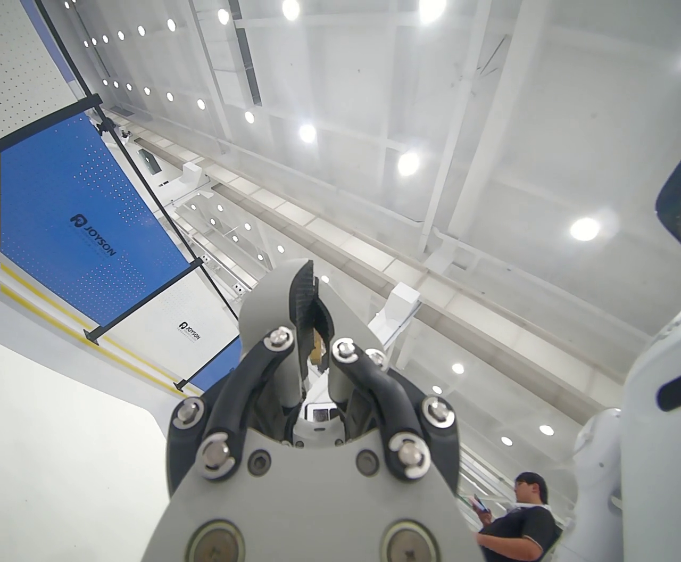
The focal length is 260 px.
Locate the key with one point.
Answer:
[319,348]

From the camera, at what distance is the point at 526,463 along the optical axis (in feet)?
16.94

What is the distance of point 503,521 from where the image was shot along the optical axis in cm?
117.0

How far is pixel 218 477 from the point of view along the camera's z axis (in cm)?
6.4

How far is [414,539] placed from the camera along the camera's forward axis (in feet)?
0.18
